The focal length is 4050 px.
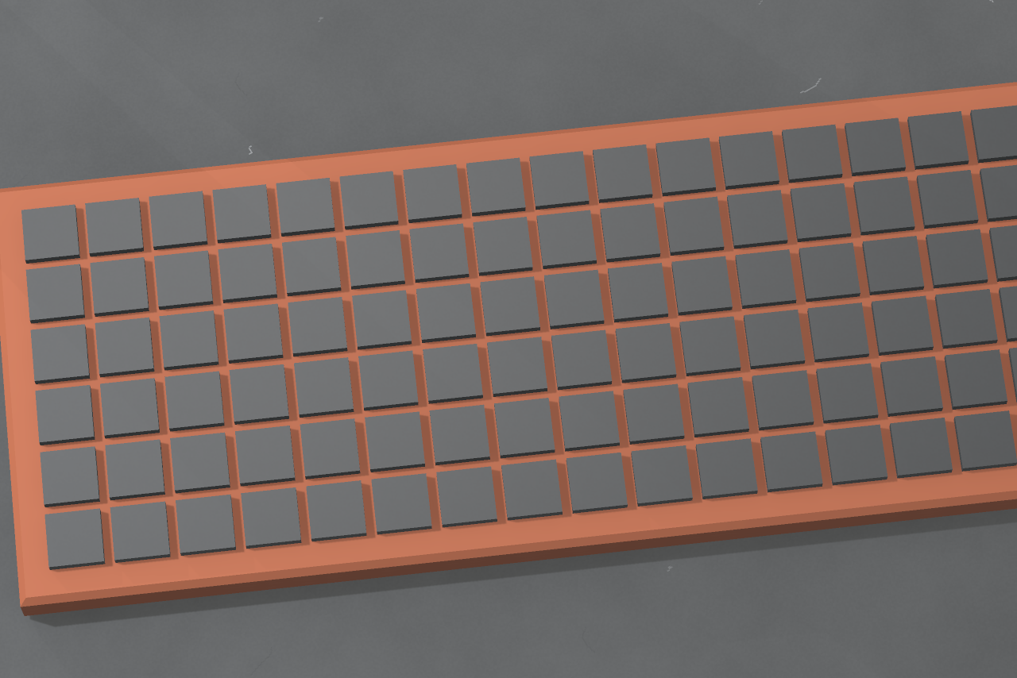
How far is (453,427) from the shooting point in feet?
3.873

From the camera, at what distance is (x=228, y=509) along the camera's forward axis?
3.847 feet

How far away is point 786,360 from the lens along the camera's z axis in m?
1.187

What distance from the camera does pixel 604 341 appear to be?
1.189m

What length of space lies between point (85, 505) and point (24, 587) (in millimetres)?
30

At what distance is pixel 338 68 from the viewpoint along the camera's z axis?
1.236m

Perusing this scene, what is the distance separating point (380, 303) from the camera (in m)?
1.193

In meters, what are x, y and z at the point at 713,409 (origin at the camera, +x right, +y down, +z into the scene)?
(0.060, 0.021, 1.182)

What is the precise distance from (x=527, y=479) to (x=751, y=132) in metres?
0.129

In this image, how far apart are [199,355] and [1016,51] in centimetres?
26.7

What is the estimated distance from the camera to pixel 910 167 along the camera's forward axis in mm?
1210

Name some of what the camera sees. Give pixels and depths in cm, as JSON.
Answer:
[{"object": "keyboard", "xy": [511, 348], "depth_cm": 118.8}]

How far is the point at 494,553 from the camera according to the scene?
117.2 cm

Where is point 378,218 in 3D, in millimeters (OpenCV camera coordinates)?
(-39, -36, 1202)

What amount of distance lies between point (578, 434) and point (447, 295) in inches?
2.27
